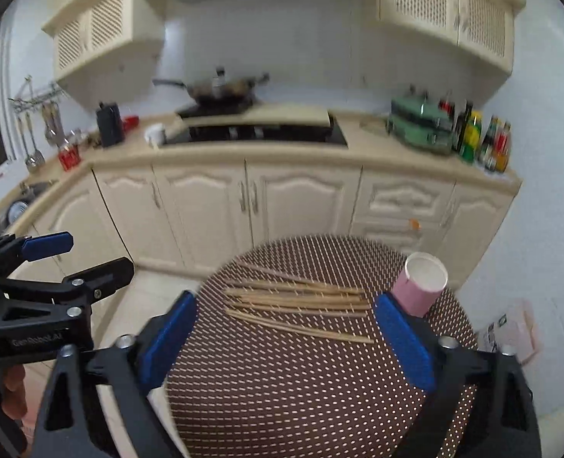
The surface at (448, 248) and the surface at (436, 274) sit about 817 mm from each other.
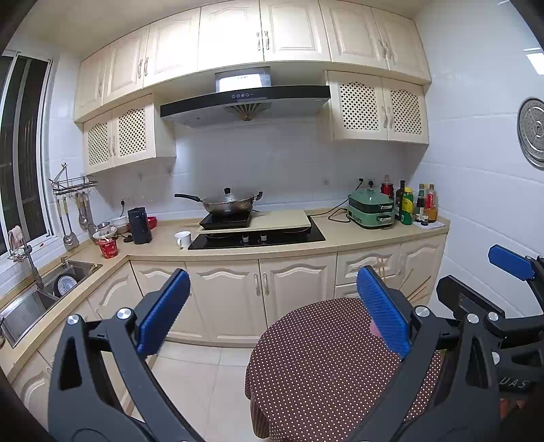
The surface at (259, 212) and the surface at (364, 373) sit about 1151 mm from each other.
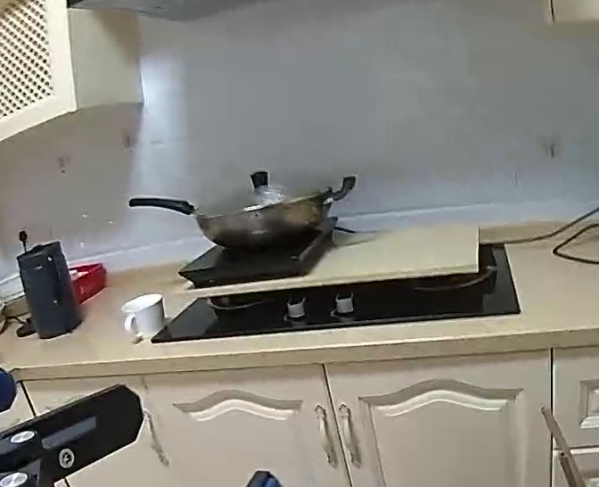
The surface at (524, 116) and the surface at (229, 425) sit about 992 mm from each other.
